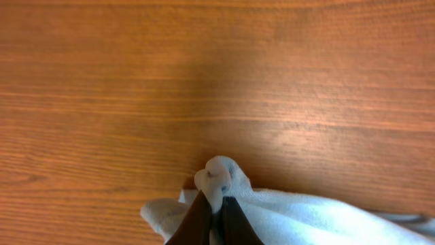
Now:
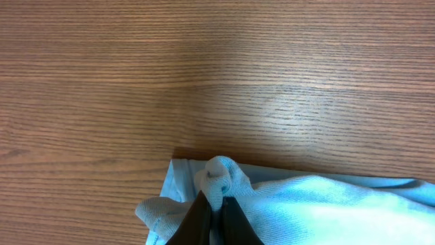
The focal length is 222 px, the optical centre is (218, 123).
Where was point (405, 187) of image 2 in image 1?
[412, 222]
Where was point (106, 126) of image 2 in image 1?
[121, 156]
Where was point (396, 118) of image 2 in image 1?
[400, 155]
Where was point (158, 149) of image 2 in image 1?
[169, 179]
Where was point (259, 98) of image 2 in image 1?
[268, 133]
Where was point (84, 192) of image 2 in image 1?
[96, 219]
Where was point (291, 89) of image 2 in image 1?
[298, 125]
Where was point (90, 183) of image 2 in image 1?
[102, 211]
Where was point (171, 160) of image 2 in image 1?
[182, 190]
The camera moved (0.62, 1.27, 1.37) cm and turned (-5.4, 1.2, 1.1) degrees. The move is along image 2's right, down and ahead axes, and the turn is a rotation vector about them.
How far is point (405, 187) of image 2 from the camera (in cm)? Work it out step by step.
Match in image 1: (412, 222)
Lens distortion: small
With the camera's turn undone = (412, 222) rotated by (5.4, -1.2, -1.1) degrees = (399, 193)
Disparity in x = 399 − 405 = -6 px, too small to triangulate
Depth by eye ≈ 21.0 cm
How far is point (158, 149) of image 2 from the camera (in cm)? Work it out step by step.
Match in image 1: (169, 179)
Lens distortion: small
With the camera's turn undone = (169, 179) rotated by (5.4, -1.2, -1.1) degrees = (166, 158)
Disparity in y = 158 − 149 = 9 px, too small to triangulate
Depth by eye ≈ 23.2 cm
